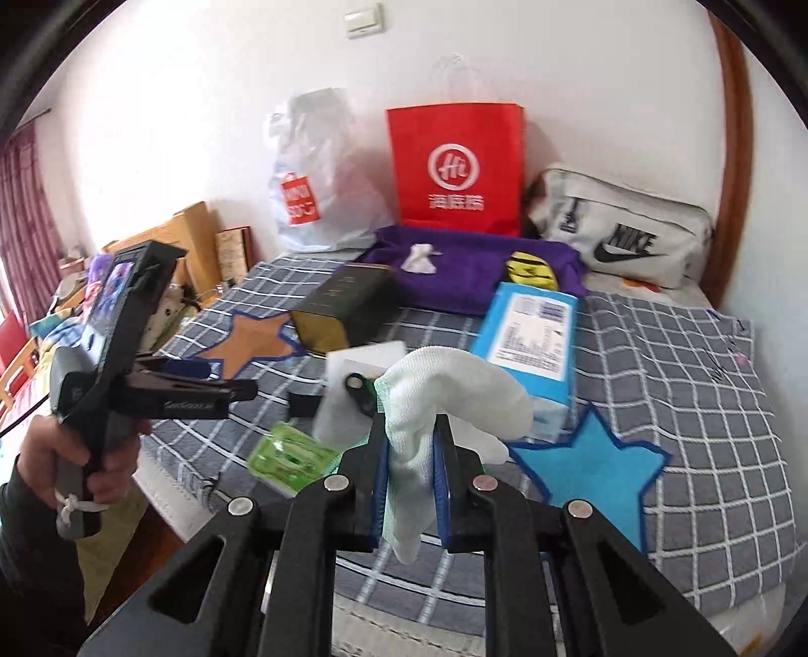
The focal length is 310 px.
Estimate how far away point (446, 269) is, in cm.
48.6
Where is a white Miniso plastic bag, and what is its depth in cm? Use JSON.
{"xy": [323, 182], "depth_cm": 47.6}
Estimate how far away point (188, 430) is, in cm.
27.9
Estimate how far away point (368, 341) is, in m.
0.372
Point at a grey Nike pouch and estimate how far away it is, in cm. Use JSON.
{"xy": [621, 232], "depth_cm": 40.7}
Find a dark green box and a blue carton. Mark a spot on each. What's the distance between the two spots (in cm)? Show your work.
Dark green box: at (348, 308), depth ≈ 32.5 cm
Blue carton: at (530, 338), depth ≈ 26.3 cm
Gap across the image ≈ 17.6 cm
Depth gap = 32.5 − 26.3 = 6.2 cm
Straight-line distance = √(gap across the image² + depth gap²) = √(17.6² + 6.2²) = 18.7 cm
